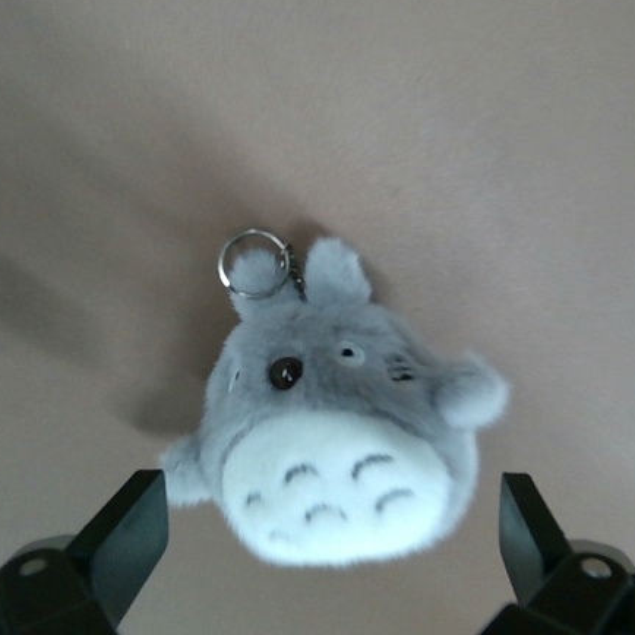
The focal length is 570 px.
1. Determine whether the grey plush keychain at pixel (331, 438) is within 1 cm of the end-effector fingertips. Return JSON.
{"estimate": false}
